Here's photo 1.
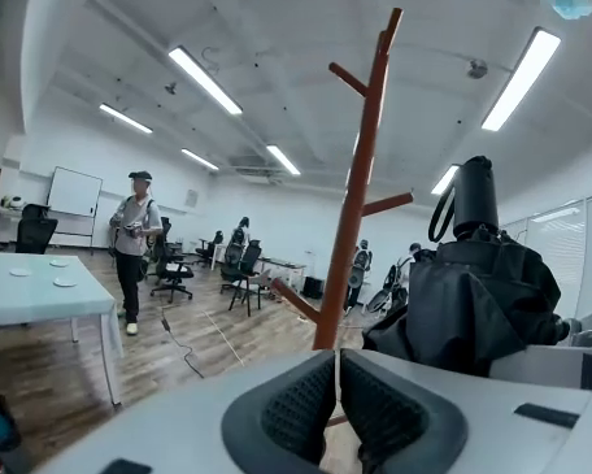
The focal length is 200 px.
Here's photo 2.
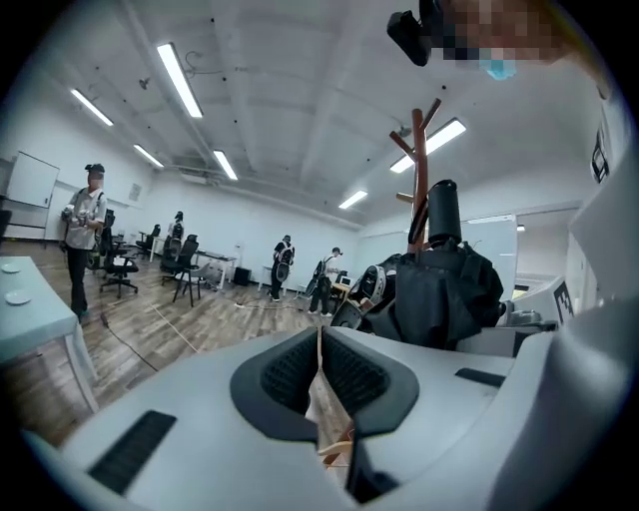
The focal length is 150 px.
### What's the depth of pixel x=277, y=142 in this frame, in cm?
327 cm

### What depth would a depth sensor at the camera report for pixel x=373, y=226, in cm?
463 cm

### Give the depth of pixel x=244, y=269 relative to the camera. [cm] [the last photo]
446 cm

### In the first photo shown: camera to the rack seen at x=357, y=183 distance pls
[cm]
36 cm

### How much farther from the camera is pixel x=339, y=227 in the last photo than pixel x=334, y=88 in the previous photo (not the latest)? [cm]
244 cm

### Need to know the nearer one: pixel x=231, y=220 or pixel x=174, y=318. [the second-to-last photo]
Pixel x=174, y=318

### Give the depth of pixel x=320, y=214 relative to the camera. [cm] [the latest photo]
516 cm

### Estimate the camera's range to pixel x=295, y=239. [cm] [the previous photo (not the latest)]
571 cm

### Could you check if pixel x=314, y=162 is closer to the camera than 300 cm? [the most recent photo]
No

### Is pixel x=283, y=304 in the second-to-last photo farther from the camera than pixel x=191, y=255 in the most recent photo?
Yes

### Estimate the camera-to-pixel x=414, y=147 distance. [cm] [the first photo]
350 cm

